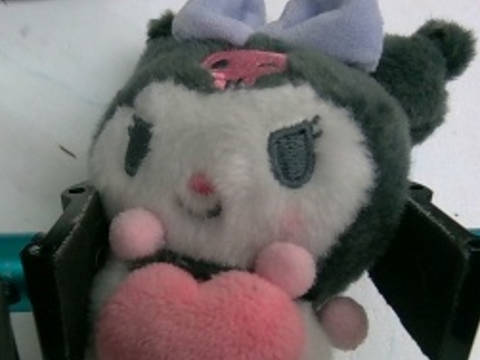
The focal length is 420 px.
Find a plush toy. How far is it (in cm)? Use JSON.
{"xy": [268, 117], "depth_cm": 7.3}
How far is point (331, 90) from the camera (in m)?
0.073
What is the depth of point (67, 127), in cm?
12.5
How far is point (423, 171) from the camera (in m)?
0.167
